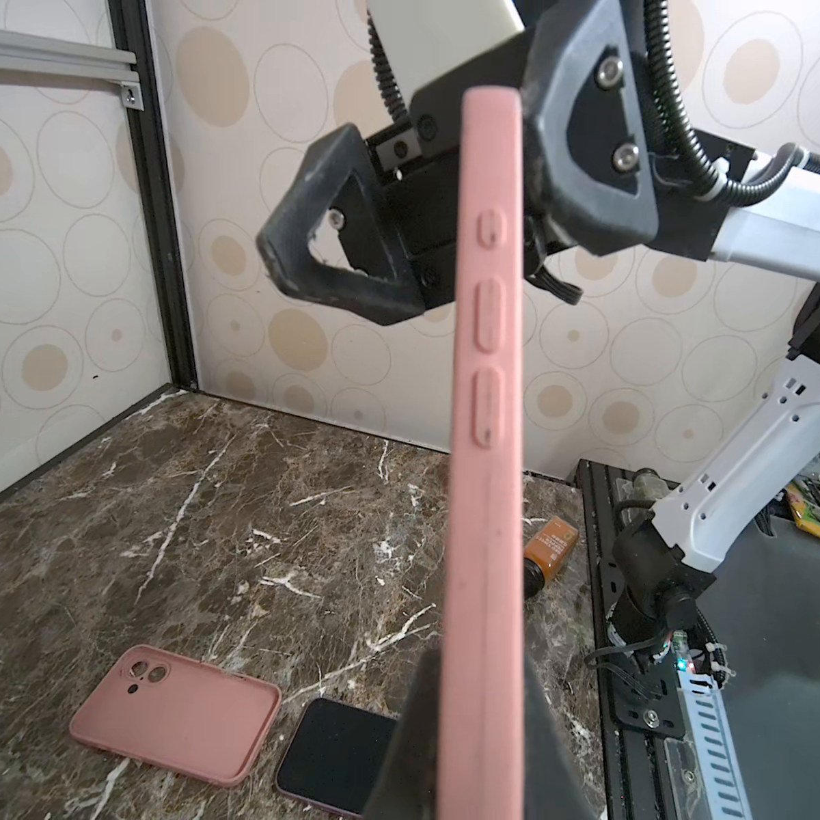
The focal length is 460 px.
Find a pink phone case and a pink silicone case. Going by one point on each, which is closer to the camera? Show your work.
Pink phone case: pixel (189, 721), depth ≈ 38.9 cm
Pink silicone case: pixel (481, 707), depth ≈ 5.9 cm
Depths: 5.9 < 38.9
Answer: pink silicone case
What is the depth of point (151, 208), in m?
0.689
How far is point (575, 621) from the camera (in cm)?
53.5
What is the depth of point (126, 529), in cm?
53.3
